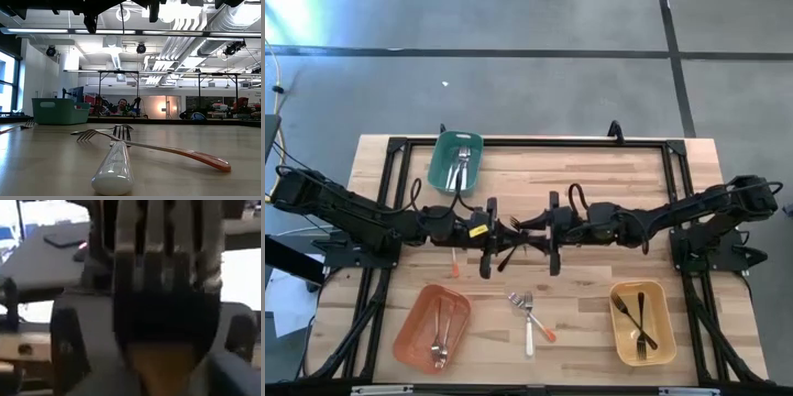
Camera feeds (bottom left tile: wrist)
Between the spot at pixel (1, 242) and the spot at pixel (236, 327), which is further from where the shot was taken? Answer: the spot at pixel (1, 242)
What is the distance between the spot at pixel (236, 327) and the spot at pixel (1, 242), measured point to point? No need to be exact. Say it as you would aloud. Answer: three thousand four hundred seventy-nine millimetres
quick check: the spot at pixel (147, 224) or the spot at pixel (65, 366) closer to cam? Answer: the spot at pixel (147, 224)
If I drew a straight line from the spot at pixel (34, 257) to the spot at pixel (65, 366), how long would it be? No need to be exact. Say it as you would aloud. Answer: nine hundred forty-four millimetres
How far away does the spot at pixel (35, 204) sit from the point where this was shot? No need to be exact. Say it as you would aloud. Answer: three thousand one hundred sixty-three millimetres
